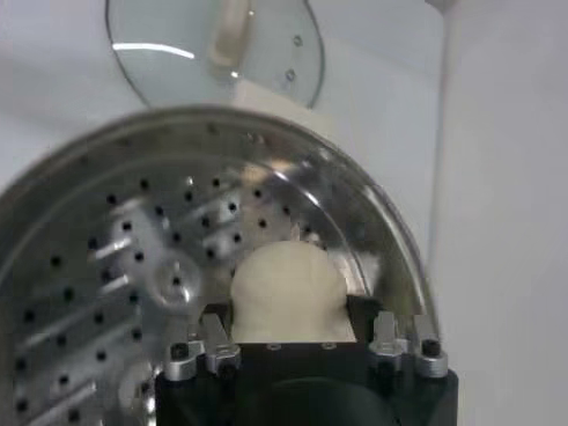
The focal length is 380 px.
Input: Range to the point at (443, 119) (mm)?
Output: 596 millimetres
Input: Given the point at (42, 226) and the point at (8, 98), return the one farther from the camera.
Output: the point at (8, 98)
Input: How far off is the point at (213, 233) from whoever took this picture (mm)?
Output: 291 millimetres
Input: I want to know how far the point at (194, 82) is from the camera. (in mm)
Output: 463 millimetres
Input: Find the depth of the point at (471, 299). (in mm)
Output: 475 millimetres
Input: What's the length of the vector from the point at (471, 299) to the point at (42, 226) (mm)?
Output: 462 millimetres
